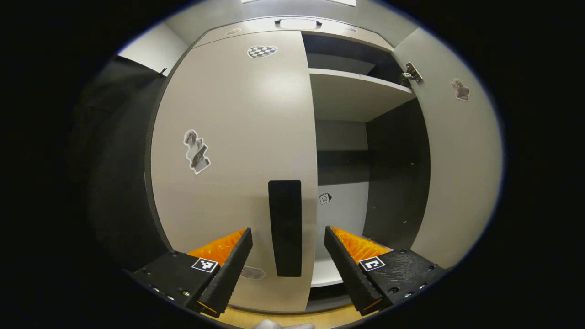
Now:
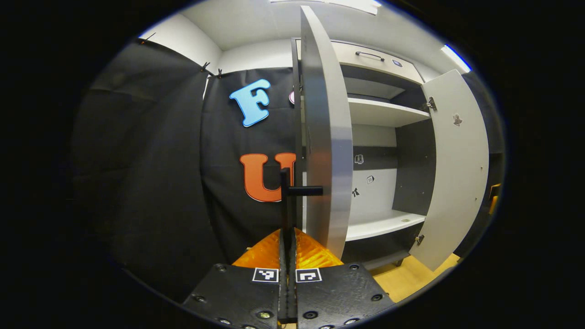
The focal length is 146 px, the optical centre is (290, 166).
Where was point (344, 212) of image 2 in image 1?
moved
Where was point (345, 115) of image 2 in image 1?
moved
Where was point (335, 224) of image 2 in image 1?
moved
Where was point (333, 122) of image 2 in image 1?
moved
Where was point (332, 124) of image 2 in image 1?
moved
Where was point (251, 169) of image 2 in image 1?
hidden
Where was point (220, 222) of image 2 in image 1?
hidden
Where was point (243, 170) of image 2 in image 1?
hidden
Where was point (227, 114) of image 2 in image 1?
hidden
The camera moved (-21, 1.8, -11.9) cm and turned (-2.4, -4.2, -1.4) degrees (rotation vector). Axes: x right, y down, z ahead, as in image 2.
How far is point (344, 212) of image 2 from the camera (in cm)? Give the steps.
Match in image 1: it moved, so can't triangulate
Depth: about 10.2 cm
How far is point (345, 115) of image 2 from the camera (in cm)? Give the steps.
Match in image 1: it moved, so can't triangulate
Depth: about 9.8 cm
